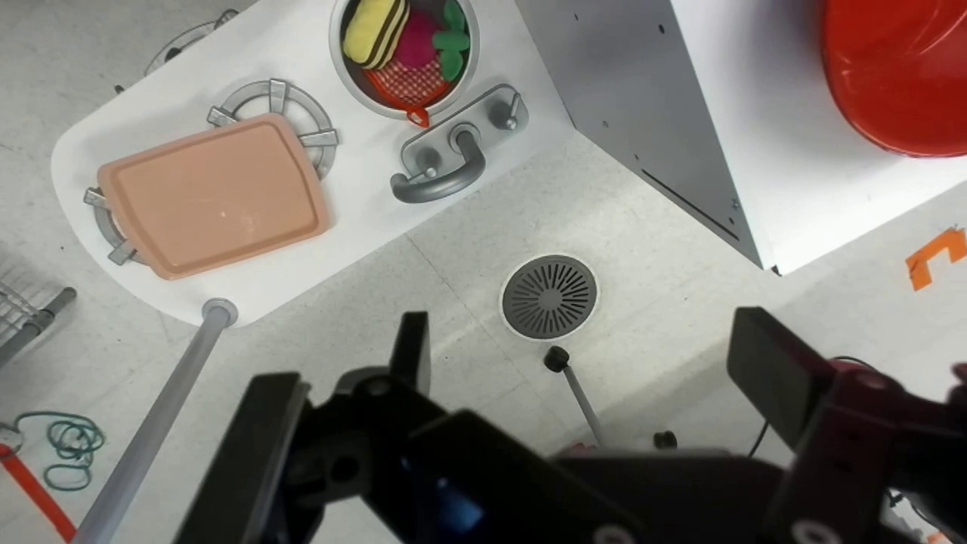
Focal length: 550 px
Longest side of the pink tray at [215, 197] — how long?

232 millimeters

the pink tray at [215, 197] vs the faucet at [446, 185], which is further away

the pink tray

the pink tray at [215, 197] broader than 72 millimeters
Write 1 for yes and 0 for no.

1

